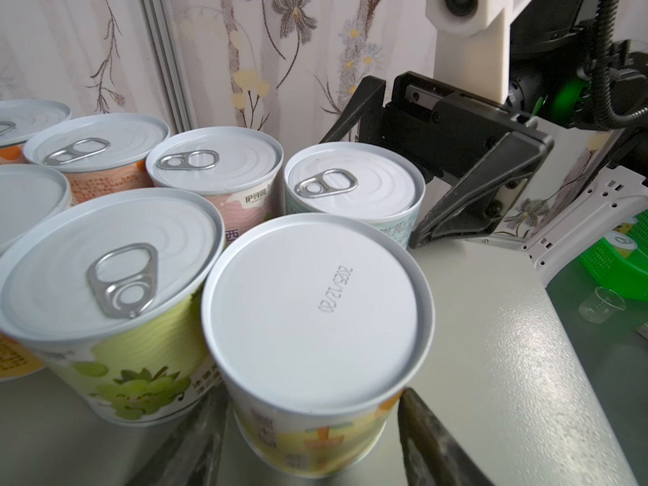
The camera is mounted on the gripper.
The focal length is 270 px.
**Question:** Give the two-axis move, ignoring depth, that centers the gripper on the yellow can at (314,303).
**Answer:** Right: 0.2 cm, then up: 3.3 cm.

